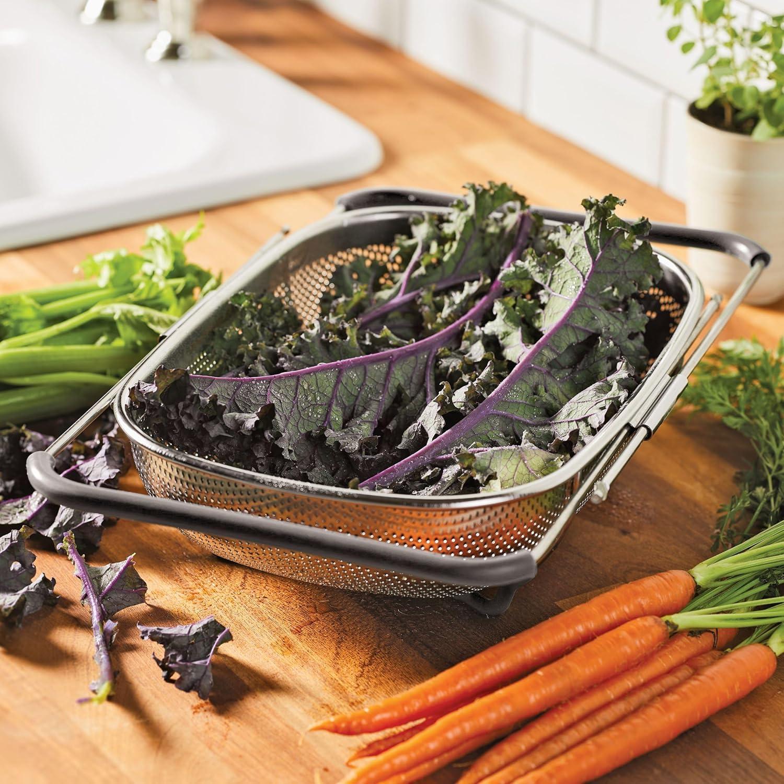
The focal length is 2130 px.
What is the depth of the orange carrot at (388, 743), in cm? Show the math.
Opposite edges: (347, 762), (438, 716)
True size ≈ 4.7 cm
Apparent size = √((438 − 347)² + (762 − 716)²) = 102 px
Depth = focal length × true size / apparent size = 2130 × 4.7 / 102 = 98.1 cm
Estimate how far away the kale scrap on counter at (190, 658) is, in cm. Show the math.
Opposite edges: (141, 638), (232, 638)
True size ≈ 4.3 cm
Apparent size = 232 − 141 = 91 px
Depth = focal length × true size / apparent size = 2130 × 4.3 / 91 = 100.6 cm
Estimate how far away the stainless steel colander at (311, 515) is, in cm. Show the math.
Opposite edges: (30, 478), (769, 256)
True size ≈ 35.6 cm
Apparent size = √((769 − 30)² + (478 − 256)²) = 772 px
Depth = focal length × true size / apparent size = 2130 × 35.6 / 772 = 98.2 cm
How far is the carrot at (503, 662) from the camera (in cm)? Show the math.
Opposite edges: (334, 733), (692, 580)
True size ≈ 18.4 cm
Apparent size = √((692 − 334)² + (733 − 580)²) = 389 px
Depth = focal length × true size / apparent size = 2130 × 18.4 / 389 = 100.8 cm
